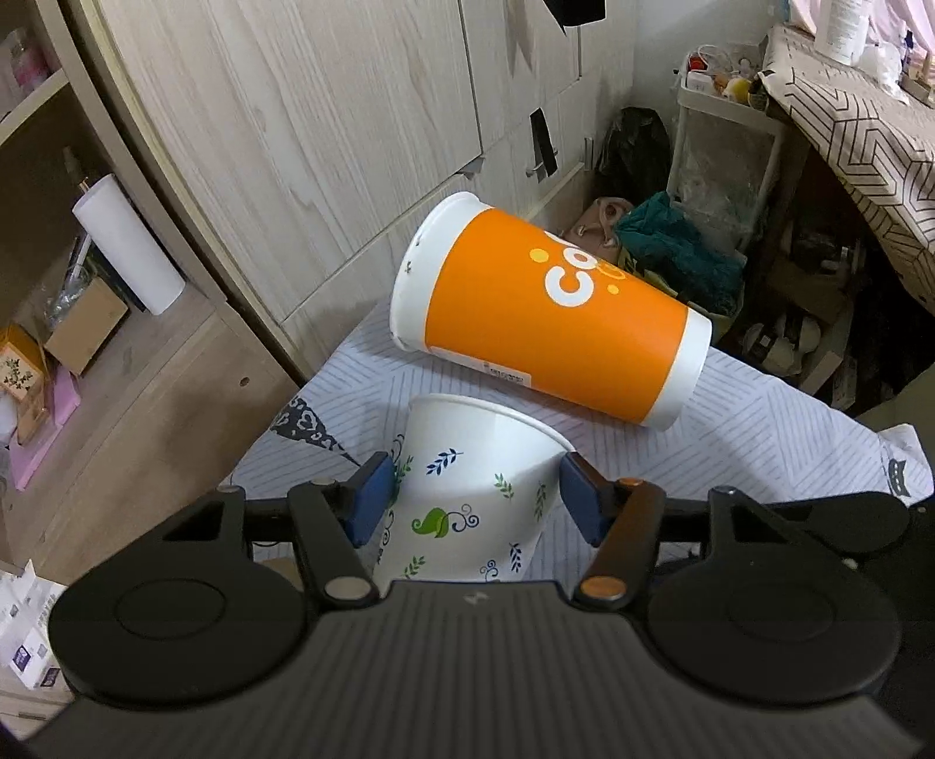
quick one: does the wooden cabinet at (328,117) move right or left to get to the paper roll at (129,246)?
left

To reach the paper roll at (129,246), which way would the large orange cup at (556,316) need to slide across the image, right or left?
left

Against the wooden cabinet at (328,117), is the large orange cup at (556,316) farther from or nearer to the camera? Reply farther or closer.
closer

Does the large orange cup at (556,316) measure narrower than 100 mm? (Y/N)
Y

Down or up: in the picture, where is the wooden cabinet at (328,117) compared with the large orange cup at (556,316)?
up

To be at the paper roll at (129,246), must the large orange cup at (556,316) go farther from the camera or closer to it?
farther

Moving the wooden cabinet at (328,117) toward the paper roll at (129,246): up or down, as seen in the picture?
down

